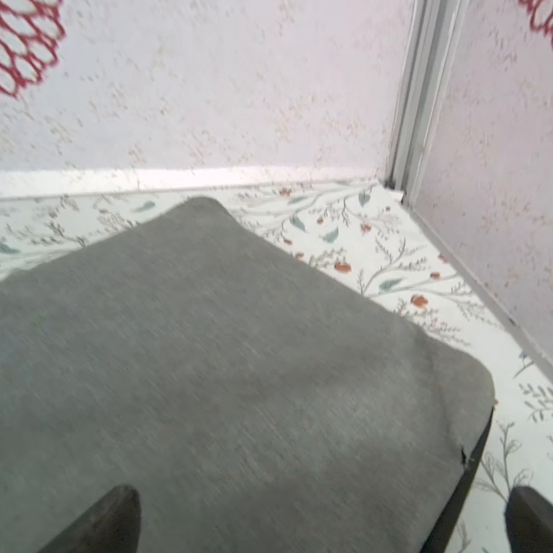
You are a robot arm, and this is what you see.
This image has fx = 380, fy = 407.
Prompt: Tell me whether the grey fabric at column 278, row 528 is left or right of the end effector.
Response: left

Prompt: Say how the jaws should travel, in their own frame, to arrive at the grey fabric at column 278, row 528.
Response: left by 0.9 inches, down by 3.5 inches, forward by 2.2 inches

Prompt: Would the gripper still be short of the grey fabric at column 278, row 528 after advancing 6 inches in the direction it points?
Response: no

